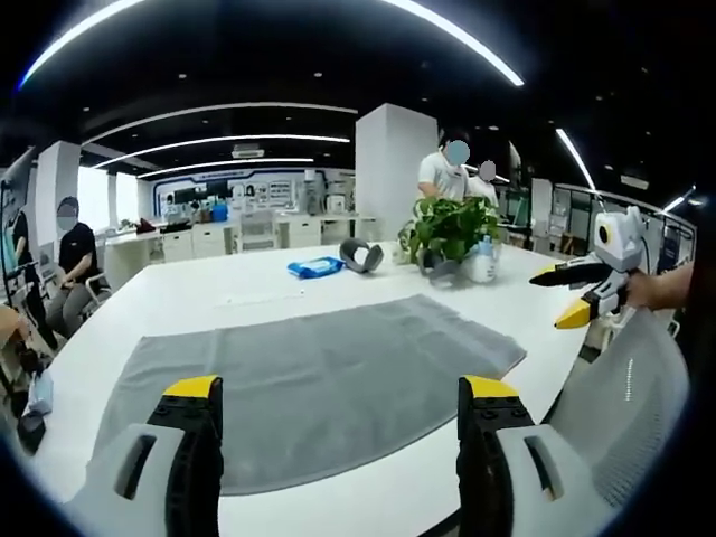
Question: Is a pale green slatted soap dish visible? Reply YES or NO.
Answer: NO

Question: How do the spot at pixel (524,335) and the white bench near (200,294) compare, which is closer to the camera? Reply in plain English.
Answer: Looks like the spot at pixel (524,335).

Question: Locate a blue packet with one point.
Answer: (310,269)

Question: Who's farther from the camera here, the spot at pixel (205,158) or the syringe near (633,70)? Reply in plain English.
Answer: The camera can't see the syringe from here.

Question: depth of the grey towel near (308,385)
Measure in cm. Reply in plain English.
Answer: About 30.2 centimetres.

